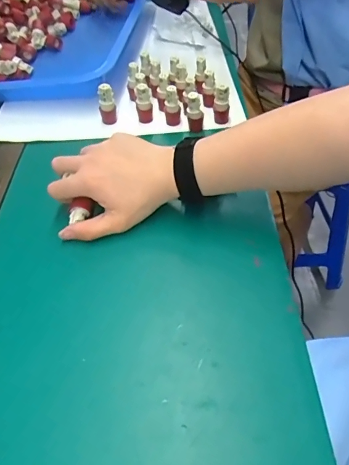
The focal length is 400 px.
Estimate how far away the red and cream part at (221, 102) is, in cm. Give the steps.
Opposite edges: (221, 85), (221, 124)
Physical span ≈ 5.5 cm
Span in pixels = 124 − 85 = 39 px
Depth = focal length × physical span / span in pixels = 400 × 5.5 / 39 = 56.4 cm
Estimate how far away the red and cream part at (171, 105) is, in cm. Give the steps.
Opposite edges: (172, 85), (172, 126)
Physical span ≈ 5.6 cm
Span in pixels = 126 − 85 = 41 px
Depth = focal length × physical span / span in pixels = 400 × 5.6 / 41 = 54.6 cm
